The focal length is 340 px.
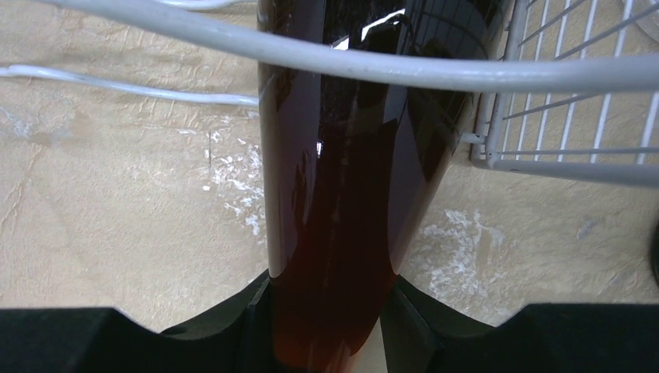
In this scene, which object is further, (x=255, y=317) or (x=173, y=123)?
(x=173, y=123)

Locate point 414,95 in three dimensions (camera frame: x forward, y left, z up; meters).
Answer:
(0.078, -0.018, 0.022)

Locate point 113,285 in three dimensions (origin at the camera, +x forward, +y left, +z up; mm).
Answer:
(169, 113, -48)

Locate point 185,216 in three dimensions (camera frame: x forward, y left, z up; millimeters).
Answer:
(162, 72, -12)

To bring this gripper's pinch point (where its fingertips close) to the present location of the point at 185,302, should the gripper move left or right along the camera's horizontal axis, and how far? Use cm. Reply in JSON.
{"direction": "left", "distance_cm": 7.2}

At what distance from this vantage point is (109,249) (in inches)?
6.59

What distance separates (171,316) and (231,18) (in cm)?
14.6

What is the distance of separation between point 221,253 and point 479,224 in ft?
0.395

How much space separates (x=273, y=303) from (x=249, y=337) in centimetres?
2.9

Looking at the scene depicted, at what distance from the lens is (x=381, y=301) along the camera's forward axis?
108mm

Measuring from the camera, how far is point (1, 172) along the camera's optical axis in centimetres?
16.8

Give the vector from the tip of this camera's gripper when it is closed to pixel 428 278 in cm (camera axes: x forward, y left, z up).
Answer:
(0.8, -4.5, -0.4)

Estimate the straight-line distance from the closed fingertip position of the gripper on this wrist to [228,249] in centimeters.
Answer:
5.2

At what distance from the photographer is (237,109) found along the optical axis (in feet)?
0.505

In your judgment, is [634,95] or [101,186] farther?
[101,186]

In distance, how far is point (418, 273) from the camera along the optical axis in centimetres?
15.5

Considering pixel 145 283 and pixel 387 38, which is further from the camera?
pixel 145 283

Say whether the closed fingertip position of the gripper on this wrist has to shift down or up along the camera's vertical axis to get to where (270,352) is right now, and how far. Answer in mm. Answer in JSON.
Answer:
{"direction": "down", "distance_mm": 18}

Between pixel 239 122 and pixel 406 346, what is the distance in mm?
116

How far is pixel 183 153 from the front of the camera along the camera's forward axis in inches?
6.25

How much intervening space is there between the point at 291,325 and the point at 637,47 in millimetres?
175

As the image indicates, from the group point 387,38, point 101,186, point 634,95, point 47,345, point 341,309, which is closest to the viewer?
point 47,345

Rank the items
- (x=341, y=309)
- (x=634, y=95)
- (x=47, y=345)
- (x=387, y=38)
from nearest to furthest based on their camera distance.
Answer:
1. (x=47, y=345)
2. (x=387, y=38)
3. (x=341, y=309)
4. (x=634, y=95)

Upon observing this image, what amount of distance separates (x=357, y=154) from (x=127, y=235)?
140 mm

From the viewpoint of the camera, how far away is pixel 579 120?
0.142 m

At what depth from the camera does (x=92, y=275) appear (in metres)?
0.170

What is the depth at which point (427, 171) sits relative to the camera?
0.091 meters
